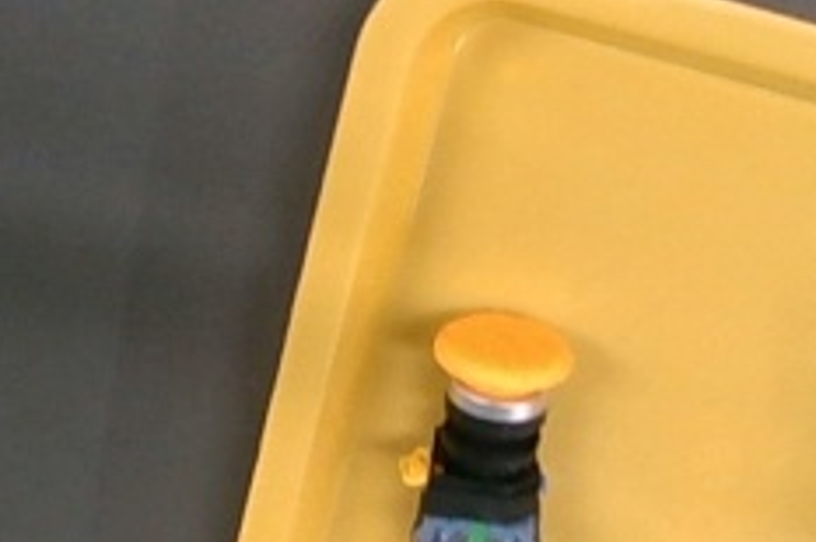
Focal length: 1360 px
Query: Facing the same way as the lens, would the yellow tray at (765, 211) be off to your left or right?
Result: right
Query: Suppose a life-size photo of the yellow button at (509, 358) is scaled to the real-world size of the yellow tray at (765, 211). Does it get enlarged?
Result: yes
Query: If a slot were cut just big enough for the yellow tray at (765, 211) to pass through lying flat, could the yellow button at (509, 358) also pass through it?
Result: yes
